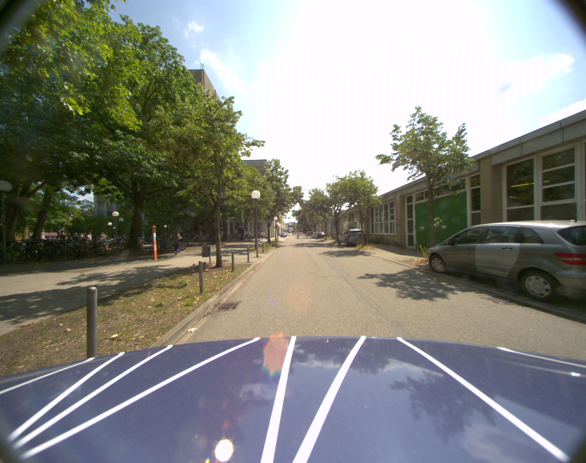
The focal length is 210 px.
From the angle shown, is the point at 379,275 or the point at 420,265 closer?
the point at 379,275

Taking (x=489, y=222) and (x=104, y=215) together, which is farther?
(x=104, y=215)

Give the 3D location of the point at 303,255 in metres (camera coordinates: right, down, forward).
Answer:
(0.67, 1.51, 14.42)

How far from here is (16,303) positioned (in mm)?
4670

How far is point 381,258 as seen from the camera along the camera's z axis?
11.9m

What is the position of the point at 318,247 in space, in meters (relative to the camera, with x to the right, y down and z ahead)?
(2.55, 1.39, 21.53)

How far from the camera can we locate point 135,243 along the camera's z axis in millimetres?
17387

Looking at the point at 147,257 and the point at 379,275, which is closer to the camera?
the point at 379,275

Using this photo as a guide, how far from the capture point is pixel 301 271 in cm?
876

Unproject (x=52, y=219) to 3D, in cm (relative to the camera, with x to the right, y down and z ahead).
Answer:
(-2967, -181, 2525)

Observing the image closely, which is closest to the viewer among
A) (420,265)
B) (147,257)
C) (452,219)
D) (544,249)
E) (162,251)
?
(544,249)

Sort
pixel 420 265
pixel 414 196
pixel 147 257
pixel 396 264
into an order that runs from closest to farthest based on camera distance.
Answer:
pixel 420 265
pixel 396 264
pixel 147 257
pixel 414 196

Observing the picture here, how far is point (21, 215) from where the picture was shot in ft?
57.1

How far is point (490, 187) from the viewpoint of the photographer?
29.3 ft

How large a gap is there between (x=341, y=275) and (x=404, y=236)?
448 inches

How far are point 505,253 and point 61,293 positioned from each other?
11.0 meters

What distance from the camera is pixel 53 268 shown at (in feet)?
31.0

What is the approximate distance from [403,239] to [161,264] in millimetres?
16622

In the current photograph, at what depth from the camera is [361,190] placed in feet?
48.9

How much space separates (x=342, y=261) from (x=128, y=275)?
9.44m

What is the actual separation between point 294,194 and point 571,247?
21.9 meters

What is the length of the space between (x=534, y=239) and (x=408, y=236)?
12.9 meters

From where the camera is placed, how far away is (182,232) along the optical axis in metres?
52.7
